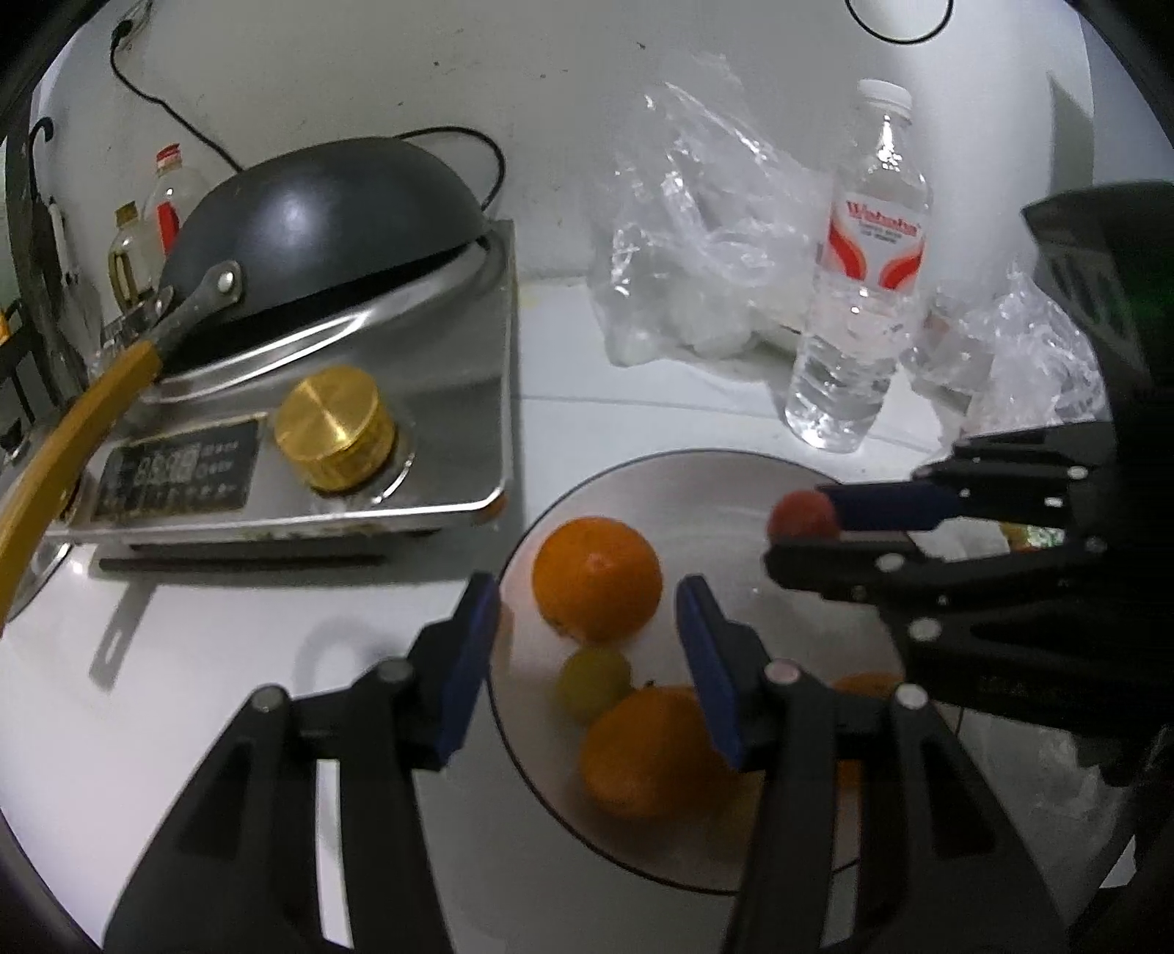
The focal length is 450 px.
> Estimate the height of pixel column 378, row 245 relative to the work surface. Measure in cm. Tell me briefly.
It's 11.3 cm up.
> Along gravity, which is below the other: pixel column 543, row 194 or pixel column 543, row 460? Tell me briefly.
Pixel column 543, row 460 is lower.
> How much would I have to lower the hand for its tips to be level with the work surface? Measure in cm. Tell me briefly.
I'd estimate 4.8 cm.
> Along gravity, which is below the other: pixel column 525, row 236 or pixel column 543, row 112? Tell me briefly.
Pixel column 525, row 236 is lower.
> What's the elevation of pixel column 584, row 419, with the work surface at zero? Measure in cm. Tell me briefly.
It's 0.0 cm up.
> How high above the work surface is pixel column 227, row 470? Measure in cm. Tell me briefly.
Its height is 7.1 cm.
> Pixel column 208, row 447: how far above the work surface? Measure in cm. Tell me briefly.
Its height is 7.6 cm.
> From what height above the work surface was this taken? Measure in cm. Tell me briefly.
It's 16.1 cm up.
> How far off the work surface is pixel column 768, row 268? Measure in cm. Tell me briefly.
Its height is 9.5 cm.
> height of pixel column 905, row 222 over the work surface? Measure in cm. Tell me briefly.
Its height is 15.0 cm.
